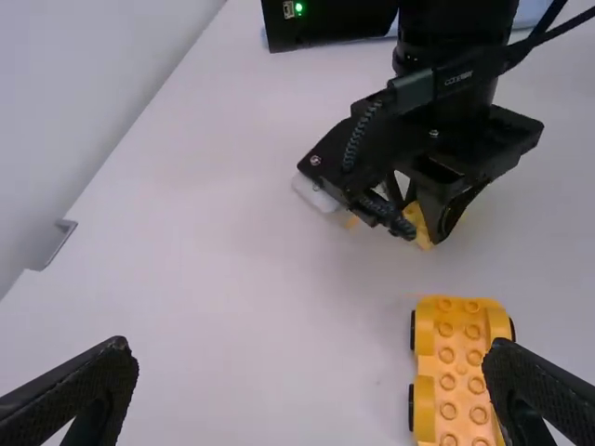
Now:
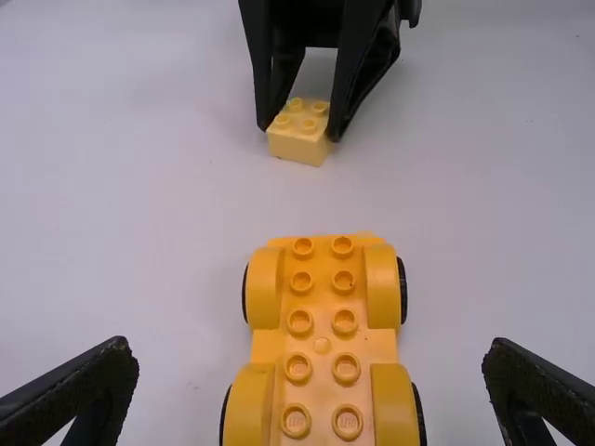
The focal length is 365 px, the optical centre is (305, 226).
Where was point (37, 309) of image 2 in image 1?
[271, 324]
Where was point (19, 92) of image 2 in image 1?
[213, 153]
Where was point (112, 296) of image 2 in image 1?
[316, 320]
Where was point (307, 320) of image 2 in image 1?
[451, 352]
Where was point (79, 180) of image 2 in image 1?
[275, 232]
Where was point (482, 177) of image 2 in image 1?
[574, 252]
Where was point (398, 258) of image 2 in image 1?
[510, 318]
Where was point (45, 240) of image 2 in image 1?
[263, 276]
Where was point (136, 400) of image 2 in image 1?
[343, 385]
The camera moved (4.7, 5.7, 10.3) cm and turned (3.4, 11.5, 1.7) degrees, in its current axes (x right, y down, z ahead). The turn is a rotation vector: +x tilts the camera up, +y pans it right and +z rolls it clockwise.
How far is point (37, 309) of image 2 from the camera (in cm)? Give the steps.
In image 1: (271, 324)
Lens distortion: small
With the camera's turn undone = (271, 324) rotated by (-3.4, -11.5, -1.7) degrees = (197, 354)
Shift in x = 197 - 37 = 160 px
Pixels from centre = 197 - 305 = -108 px
Depth = (focal length × move right - pixels from centre × move ahead) / shift = (365 × 4.7 - (-108) × 10.3) / 160 = (1715.5 - (-1112.4)) / 160 = 2827.9 / 160 = 17.7 cm
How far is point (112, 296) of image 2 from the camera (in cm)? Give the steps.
In image 1: (316, 320)
Lens distortion: small
With the camera's turn undone = (316, 320) rotated by (-3.4, -11.5, -1.7) degrees = (245, 346)
Shift in x = 245 - 112 = 133 px
Pixels from centre = 245 - 305 = -60 px
Depth = (focal length × move right - pixels from centre × move ahead) / shift = (365 × 4.7 - (-60) × 10.3) / 133 = (1715.5 - (-618)) / 133 = 2333.5 / 133 = 17.5 cm
